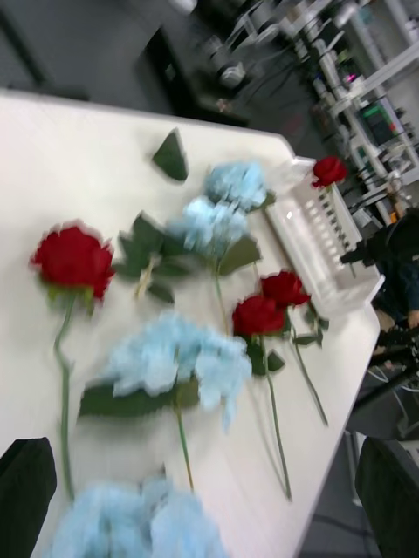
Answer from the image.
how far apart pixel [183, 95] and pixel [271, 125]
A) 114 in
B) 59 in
B
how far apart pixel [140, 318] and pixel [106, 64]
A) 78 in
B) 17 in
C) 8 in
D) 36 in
A
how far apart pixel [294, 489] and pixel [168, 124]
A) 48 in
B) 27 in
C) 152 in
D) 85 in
B
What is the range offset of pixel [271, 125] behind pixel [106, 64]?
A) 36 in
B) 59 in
B
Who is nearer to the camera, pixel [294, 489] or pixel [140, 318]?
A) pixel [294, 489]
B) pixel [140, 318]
B
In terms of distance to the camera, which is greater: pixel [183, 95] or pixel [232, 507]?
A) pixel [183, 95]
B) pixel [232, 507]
A
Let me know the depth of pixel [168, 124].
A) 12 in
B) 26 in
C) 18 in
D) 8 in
B
